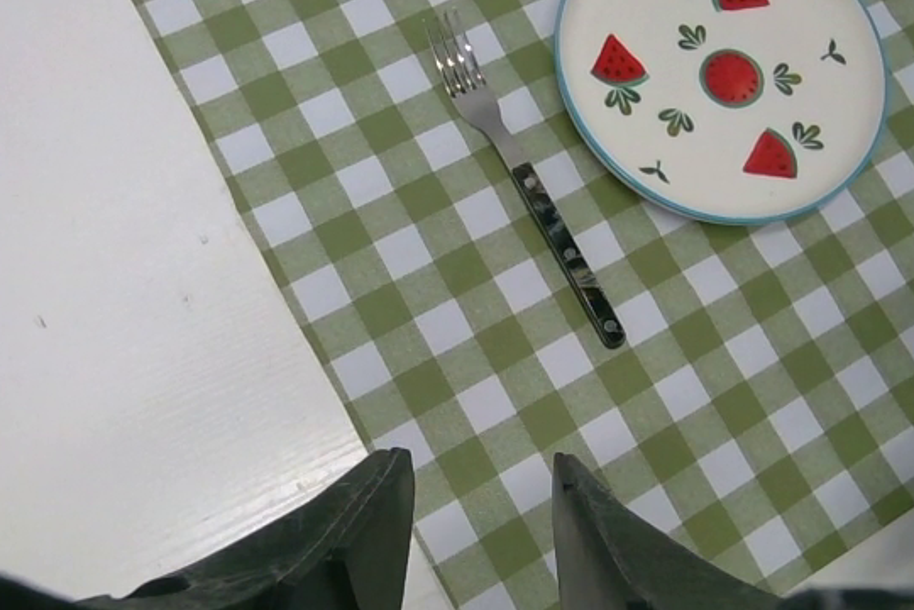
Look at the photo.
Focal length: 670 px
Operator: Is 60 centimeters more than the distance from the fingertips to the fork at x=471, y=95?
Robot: Yes
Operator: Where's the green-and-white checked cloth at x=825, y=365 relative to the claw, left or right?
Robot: Right
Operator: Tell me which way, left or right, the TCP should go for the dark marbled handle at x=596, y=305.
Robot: Right
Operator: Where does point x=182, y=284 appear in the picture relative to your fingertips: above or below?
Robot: Above
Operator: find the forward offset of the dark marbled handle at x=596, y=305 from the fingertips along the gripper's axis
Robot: Approximately 18.5 centimeters
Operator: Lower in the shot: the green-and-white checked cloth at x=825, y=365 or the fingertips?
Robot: The fingertips
